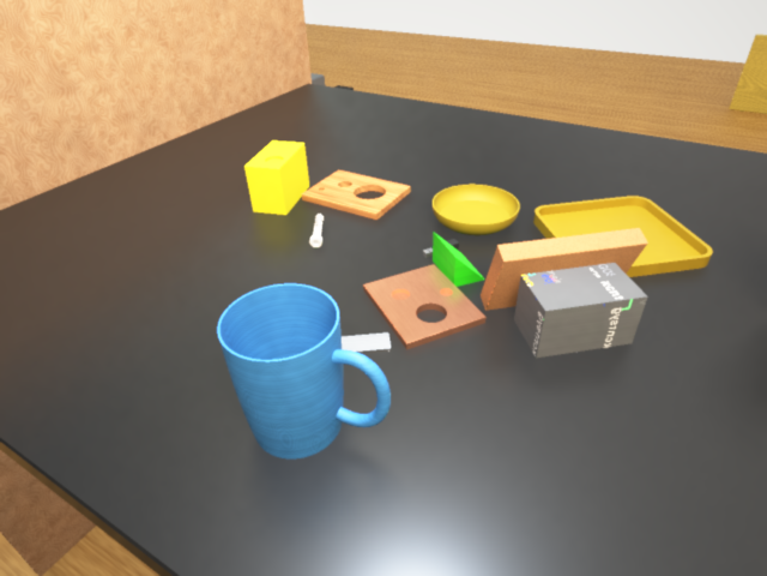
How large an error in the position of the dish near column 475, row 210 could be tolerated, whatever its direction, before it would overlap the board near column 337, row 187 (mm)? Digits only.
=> 59
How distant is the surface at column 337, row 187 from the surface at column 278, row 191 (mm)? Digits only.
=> 99
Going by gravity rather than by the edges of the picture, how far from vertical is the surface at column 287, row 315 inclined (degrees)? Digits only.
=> 1
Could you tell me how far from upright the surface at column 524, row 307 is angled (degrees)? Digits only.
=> 0
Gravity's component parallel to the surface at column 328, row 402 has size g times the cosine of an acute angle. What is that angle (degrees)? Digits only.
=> 3
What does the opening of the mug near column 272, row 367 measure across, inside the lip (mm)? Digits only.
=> 83
